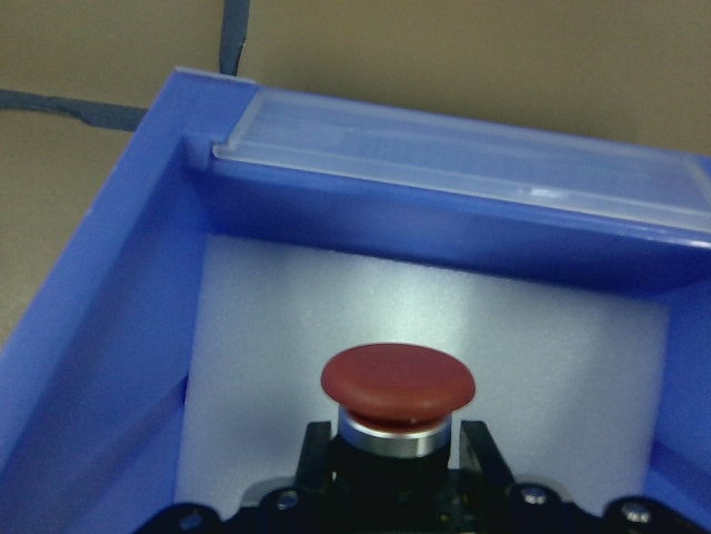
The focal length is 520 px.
What's the depth to the surface at (501, 261)?
A: 181 mm B: 387 mm
Answer: A
How far is the surface at (312, 445) to the surface at (501, 261)?
A: 55 mm B: 90 mm C: 20 mm D: 33 mm
Answer: B
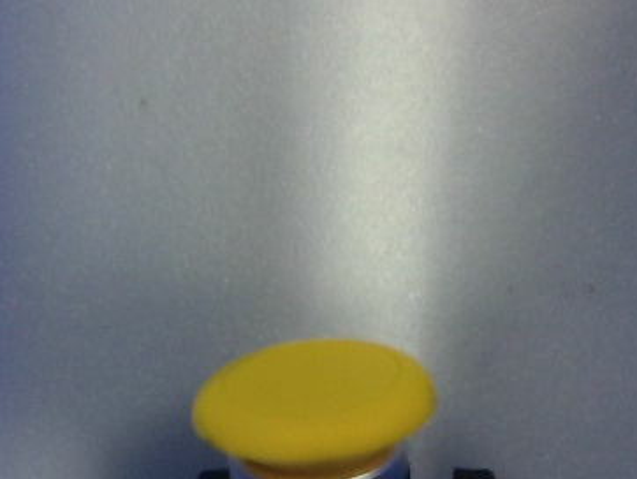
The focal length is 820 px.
What's the depth to the surface at (300, 2)?
A: 250 mm B: 159 mm C: 391 mm D: 101 mm
Answer: B
How far is the surface at (300, 2) to the surface at (301, 164)?
A: 32 mm B: 15 mm
Answer: A
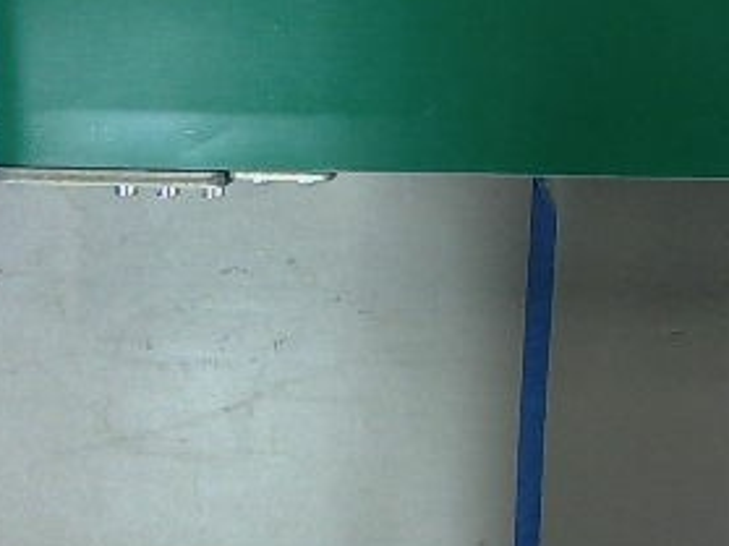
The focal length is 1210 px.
What's the depth to the surface at (612, 414)?
A: 988 mm B: 472 mm C: 225 mm D: 2070 mm
Answer: B
How far is the surface at (69, 225) to the surface at (45, 481)?
A: 48 mm B: 103 mm
Answer: B
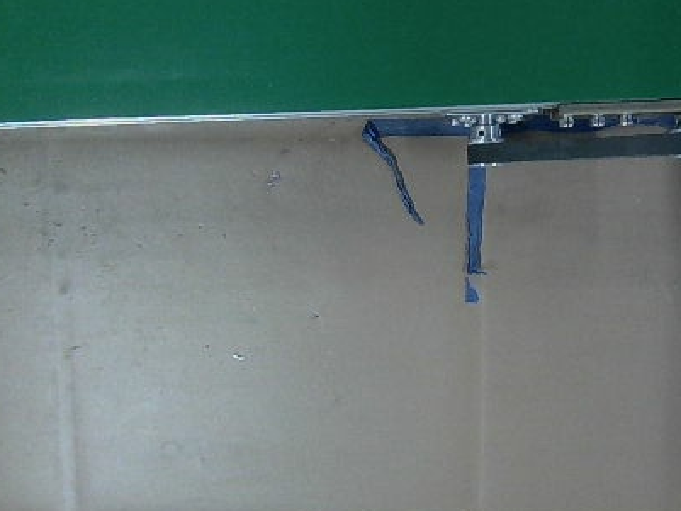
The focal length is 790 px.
What's the depth to the surface at (596, 67)?
A: 140 mm B: 614 mm C: 229 mm D: 375 mm
Answer: D
How far is the surface at (449, 179) to the surface at (309, 267)?
A: 204 mm B: 96 mm C: 433 mm D: 45 mm
Answer: B
